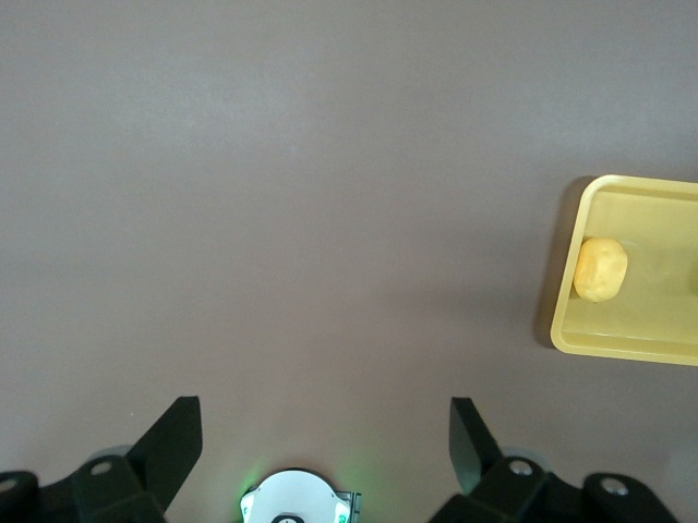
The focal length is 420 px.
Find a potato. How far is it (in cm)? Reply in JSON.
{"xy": [600, 269], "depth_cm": 56.7}
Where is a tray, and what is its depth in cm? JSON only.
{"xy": [644, 328], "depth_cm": 62.8}
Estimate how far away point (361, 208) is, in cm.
59.9
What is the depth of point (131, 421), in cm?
69.1
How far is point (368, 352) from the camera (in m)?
0.649
